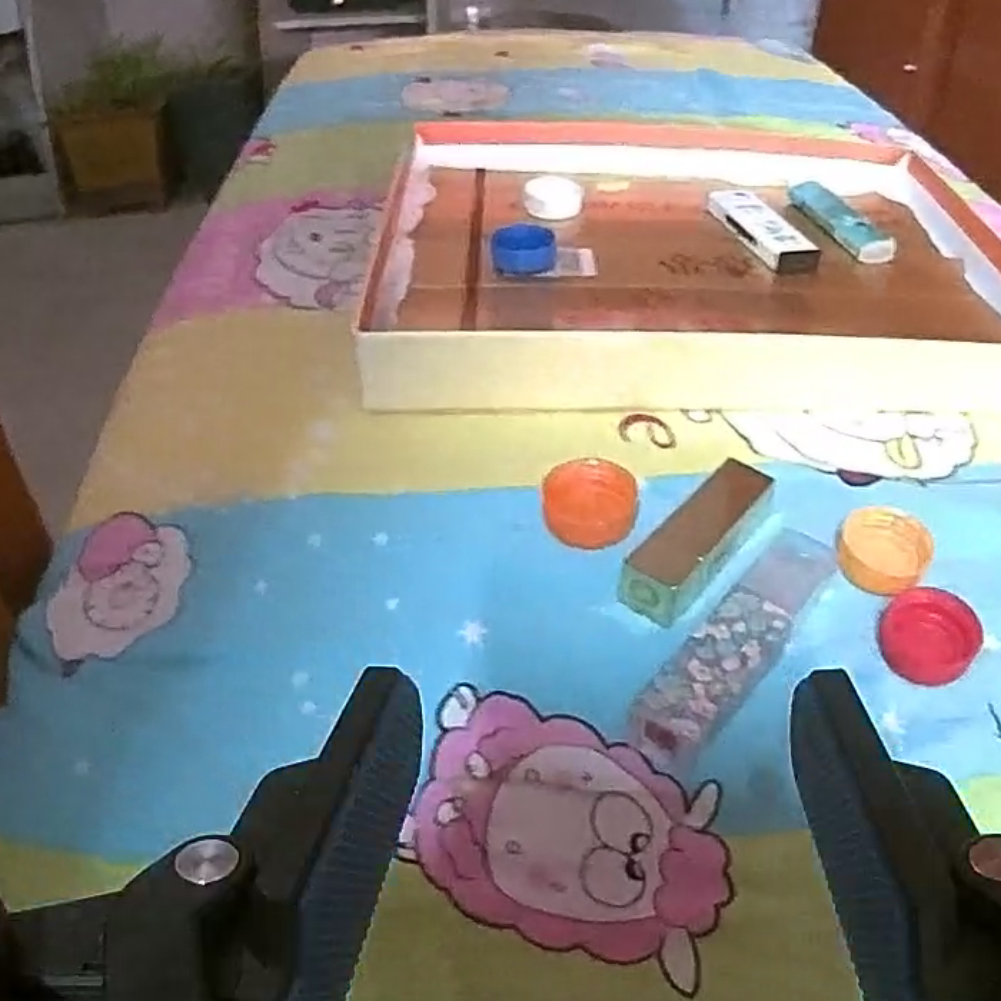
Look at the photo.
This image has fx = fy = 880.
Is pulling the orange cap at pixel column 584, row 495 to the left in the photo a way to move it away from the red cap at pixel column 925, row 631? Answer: Yes.
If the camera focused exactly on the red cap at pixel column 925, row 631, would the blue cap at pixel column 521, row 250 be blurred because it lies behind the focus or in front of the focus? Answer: Behind the focus.
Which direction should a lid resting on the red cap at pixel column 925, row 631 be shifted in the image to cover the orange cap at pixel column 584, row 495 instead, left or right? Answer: Left.
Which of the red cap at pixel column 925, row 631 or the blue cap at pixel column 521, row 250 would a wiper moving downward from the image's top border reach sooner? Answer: The blue cap.
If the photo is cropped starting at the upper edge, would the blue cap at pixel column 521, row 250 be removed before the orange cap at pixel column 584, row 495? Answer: Yes.
